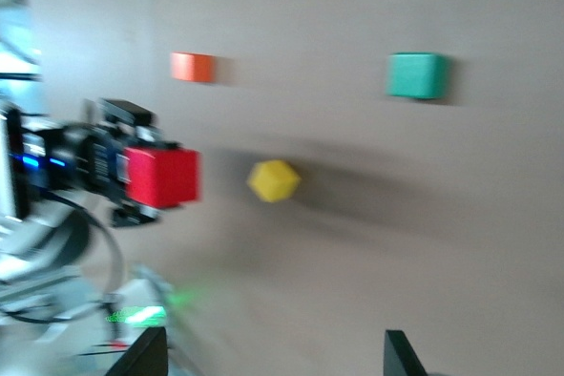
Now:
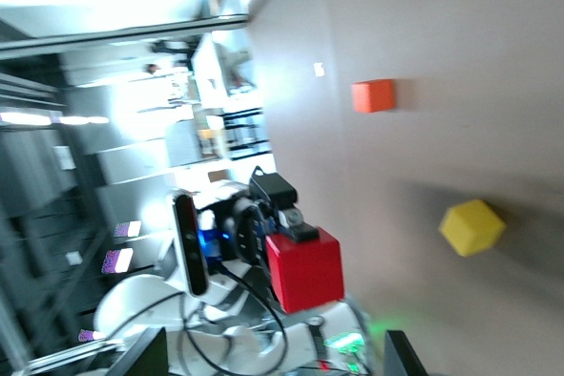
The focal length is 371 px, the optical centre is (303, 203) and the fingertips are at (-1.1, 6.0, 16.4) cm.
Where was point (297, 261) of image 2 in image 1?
[166, 164]
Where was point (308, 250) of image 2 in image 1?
[175, 156]
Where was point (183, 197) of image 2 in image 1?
[15, 112]
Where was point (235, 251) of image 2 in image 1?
[69, 178]
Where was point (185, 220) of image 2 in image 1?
[14, 138]
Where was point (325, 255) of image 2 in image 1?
[188, 162]
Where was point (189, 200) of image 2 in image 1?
[21, 118]
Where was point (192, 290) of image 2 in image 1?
[15, 213]
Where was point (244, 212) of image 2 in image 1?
[84, 137]
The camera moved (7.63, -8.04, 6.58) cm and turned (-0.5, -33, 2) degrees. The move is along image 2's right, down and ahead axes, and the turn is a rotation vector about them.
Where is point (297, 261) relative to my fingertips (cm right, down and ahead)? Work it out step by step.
In image 1: (166, 164)
Lens distortion: small
With the camera's turn undone = (166, 164) rotated by (0.5, 33, -2) degrees = (385, 163)
Parallax in y = 163 − 261 = -98 px
Pixels from centre = 163 − 203 = -40 px
Depth = (focal length × move down − pixels from centre × move ahead) / parallax = (371 × (-8.04) − (-40) × 6.58) / (-98) = (-2982.84 − (-263.2)) / (-98) = -2719.64 / (-98) = 27.8 cm
Right of the camera = (x − centre x) × depth / focal length = (297 − 303) × 27.8 / 371 = -0.4 cm
Down from the camera = (y − centre y) × depth / focal length = (261 − 203) × 27.8 / 371 = 4.3 cm
Offset = (right, down, depth) − fingertips = (-0.4, 4.3, 27.8) − (-1.1, 6.0, 16.4) = (0.7, -1.7, 11.4) cm
Between the fingers? no
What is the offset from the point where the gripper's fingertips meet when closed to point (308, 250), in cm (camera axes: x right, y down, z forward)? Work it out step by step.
In image 1: (175, 156)
Lens distortion: small
With the camera's turn undone = (175, 156) rotated by (0.5, 33, -2) degrees = (394, 155)
Parallax in y = 155 − 250 = -95 px
Pixels from centre = 155 − 203 = -48 px
Depth = (focal length × move down − pixels from centre × move ahead) / parallax = (371 × (-8.04) − (-48) × 6.58) / (-95) = (-2982.84 − (-315.84)) / (-95) = -2667 / (-95) = 28.1 cm
Right of the camera = (x − centre x) × depth / focal length = (308 − 303) × 28.1 / 371 = 0.4 cm
Down from the camera = (y − centre y) × depth / focal length = (250 − 203) × 28.1 / 371 = 3.6 cm
Offset = (right, down, depth) − fingertips = (0.4, 3.6, 28.1) − (-1.1, 6.0, 16.4) = (1.5, -2.4, 11.7) cm
Between the fingers? no
